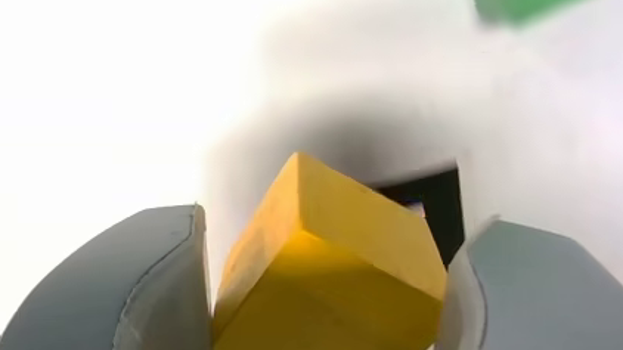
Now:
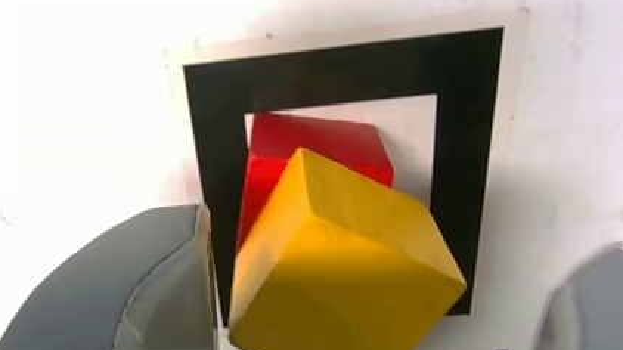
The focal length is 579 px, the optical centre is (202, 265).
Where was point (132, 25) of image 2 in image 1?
[226, 197]
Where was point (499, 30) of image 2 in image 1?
[456, 167]
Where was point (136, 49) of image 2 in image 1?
[230, 210]
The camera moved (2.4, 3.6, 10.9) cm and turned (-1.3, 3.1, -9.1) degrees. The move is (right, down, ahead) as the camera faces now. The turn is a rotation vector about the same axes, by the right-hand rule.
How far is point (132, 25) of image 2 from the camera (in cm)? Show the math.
In image 1: (226, 197)
Lens distortion: small
Corrected for the turn = (226, 197) rotated by (1.3, -3.1, 9.1) degrees = (206, 186)
Shift in y = 186 − 25 = 161 px
Pixels from centre = 186 − 265 = -79 px
Depth = (focal length × move down − pixels from centre × move ahead) ÷ shift = (579 × 3.6 − (-79) × 10.9) ÷ 161 = (2084.4 − (-861.1)) ÷ 161 = 2945.5 ÷ 161 = 18.3 cm
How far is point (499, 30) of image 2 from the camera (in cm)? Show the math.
In image 1: (456, 167)
Lens distortion: small
Corrected for the turn = (456, 167) rotated by (1.3, -3.1, 9.1) degrees = (433, 194)
Shift in y = 194 − 30 = 164 px
Pixels from centre = 194 − 265 = -71 px
Depth = (focal length × move down − pixels from centre × move ahead) ÷ shift = (579 × 3.6 − (-71) × 10.9) ÷ 164 = (2084.4 − (-773.9)) ÷ 164 = 2858.3 ÷ 164 = 17.4 cm
